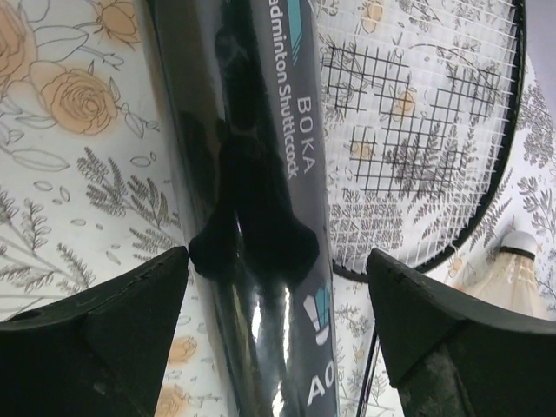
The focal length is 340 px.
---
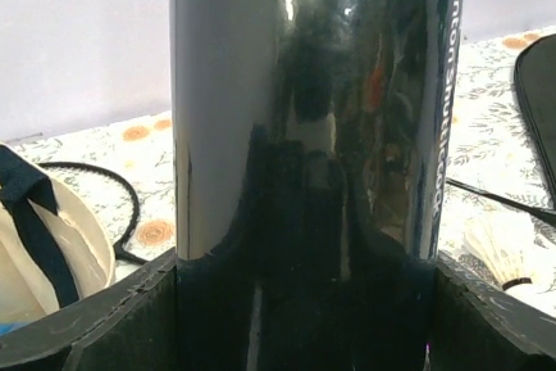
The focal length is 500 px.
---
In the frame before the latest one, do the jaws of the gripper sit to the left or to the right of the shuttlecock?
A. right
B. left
B.
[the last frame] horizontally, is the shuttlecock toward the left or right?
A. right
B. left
A.
